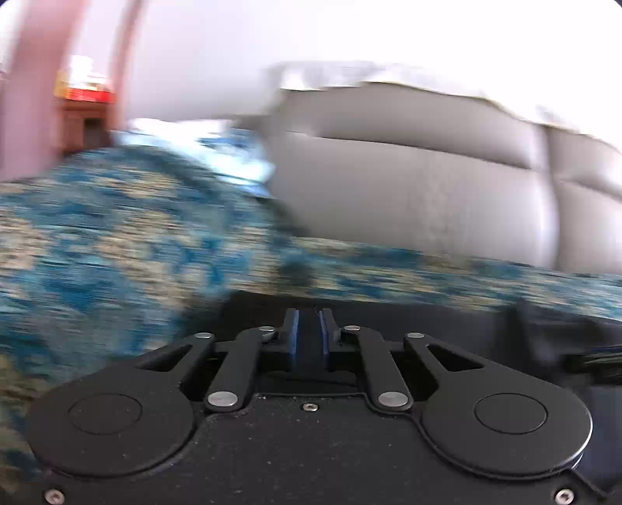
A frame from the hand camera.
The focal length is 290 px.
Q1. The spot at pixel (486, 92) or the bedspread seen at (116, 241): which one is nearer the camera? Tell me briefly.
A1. The bedspread seen at (116, 241), I think.

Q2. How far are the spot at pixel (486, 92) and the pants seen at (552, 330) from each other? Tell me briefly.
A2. Best guess: 22.2 inches.

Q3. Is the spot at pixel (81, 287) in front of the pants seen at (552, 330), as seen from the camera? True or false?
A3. True

